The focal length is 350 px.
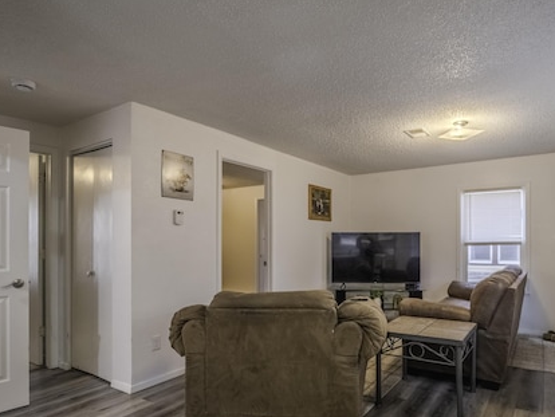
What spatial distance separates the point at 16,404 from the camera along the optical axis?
281cm

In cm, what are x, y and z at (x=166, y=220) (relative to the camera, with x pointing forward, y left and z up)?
(329, 94, -13)

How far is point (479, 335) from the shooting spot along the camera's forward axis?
2.65m

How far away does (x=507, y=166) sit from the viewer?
4505 mm

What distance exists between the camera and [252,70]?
8.03ft

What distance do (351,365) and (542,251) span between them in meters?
3.77

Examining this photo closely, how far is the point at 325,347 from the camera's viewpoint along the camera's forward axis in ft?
6.55

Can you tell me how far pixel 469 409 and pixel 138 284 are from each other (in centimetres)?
274

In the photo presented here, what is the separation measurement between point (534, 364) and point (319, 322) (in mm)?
2710

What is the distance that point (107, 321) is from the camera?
128 inches

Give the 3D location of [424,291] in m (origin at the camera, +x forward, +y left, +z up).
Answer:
(5.05, -2.26, -1.28)

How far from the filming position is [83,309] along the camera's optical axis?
11.7 ft

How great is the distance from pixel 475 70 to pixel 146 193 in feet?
8.72

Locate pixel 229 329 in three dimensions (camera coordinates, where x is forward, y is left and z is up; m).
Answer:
(2.16, 0.28, -0.75)

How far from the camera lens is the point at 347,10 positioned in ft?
5.78

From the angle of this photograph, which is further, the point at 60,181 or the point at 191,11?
the point at 60,181

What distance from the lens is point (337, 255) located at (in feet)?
17.2

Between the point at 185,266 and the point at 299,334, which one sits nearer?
the point at 299,334

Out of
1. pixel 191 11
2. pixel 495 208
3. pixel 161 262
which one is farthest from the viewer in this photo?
pixel 495 208

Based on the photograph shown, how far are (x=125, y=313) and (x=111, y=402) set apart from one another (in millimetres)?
676

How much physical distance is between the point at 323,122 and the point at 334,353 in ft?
7.21

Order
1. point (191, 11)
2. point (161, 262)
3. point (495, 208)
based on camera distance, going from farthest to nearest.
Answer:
point (495, 208), point (161, 262), point (191, 11)

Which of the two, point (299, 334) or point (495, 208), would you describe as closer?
point (299, 334)
